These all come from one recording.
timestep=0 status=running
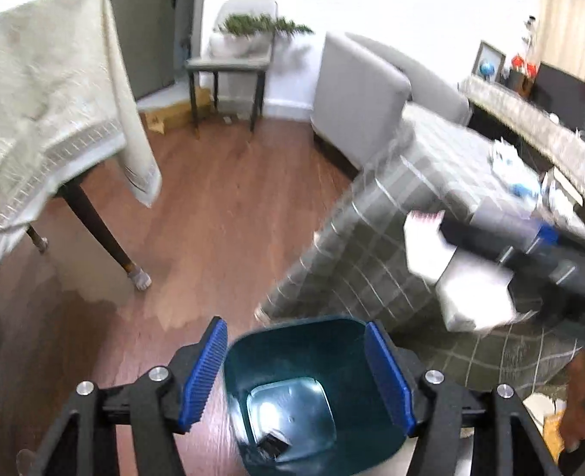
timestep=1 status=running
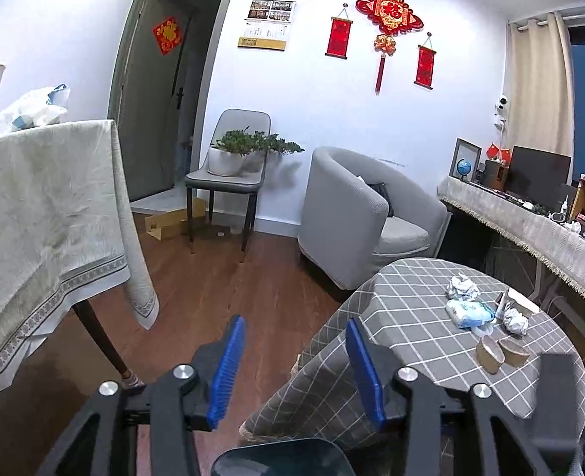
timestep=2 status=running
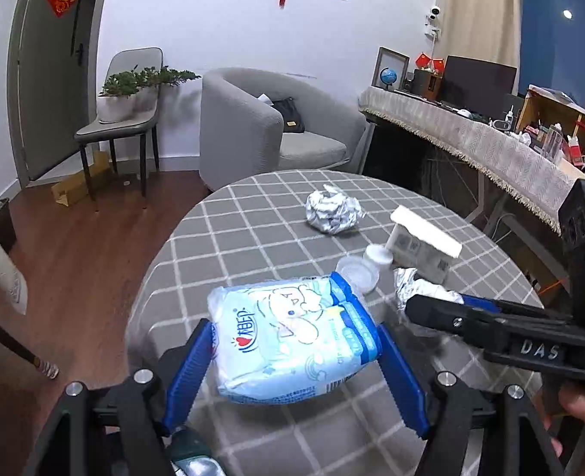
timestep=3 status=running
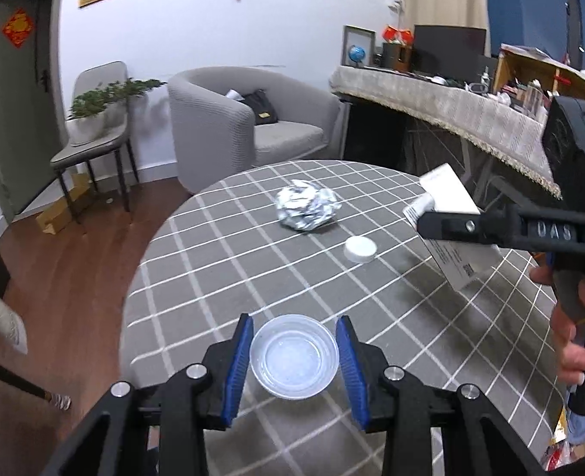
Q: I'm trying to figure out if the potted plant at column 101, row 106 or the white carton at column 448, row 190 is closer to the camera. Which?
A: The white carton, it seems.
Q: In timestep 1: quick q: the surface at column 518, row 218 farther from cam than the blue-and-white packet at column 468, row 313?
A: Yes.
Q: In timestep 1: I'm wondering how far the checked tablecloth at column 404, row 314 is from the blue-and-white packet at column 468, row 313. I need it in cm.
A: Looks like 10.3 centimetres.
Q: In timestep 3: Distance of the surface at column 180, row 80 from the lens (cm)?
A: That's 90.6 centimetres.
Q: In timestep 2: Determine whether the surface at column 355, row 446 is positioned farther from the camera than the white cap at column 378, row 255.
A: No.
